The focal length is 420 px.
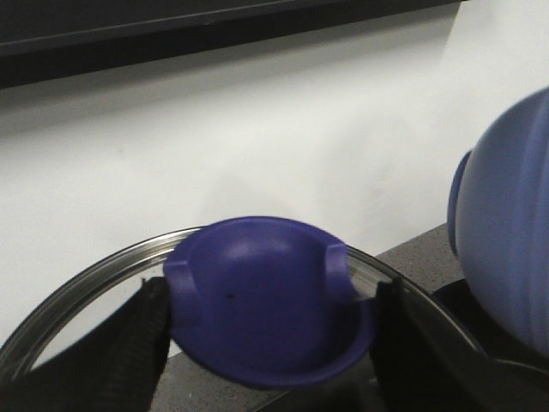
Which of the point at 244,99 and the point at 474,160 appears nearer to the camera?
the point at 474,160

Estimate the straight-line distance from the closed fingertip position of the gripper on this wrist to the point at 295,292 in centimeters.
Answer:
1.3

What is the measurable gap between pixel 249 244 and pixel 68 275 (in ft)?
0.849

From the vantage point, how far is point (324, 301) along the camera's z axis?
123 millimetres

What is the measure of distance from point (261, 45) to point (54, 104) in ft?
0.541

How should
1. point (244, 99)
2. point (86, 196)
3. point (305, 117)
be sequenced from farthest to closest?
point (305, 117) > point (244, 99) > point (86, 196)

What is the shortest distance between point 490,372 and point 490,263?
0.157m

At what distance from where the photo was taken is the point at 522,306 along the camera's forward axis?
20.7 cm

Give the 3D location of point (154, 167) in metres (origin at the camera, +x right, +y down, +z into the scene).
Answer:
(-0.098, -0.017, 0.344)

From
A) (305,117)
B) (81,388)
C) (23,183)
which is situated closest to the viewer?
(81,388)

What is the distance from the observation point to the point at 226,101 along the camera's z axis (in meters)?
0.356

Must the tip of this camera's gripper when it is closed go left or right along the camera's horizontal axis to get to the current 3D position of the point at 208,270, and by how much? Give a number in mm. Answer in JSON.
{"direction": "left", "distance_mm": 19}

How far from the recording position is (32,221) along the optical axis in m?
0.309

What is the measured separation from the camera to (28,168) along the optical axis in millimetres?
296

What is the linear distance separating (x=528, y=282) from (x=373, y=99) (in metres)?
0.279

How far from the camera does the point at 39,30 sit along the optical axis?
0.218 m

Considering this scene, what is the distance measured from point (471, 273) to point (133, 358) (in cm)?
19.5

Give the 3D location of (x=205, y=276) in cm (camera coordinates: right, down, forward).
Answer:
(-2.0, 2.6, 12.4)

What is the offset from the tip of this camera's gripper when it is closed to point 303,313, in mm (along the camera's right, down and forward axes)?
(8, 3, 5)

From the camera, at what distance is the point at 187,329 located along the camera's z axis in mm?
107

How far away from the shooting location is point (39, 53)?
0.214 meters

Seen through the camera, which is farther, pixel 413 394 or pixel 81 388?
pixel 413 394

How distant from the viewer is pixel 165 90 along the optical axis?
12.82 inches

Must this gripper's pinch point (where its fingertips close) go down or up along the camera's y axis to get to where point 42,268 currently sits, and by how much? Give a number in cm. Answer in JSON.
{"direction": "down", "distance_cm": 2.7}

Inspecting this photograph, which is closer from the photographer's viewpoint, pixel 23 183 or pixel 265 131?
pixel 23 183

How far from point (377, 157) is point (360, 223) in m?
0.083

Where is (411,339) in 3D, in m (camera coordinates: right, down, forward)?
(0.029, 0.032, 0.090)
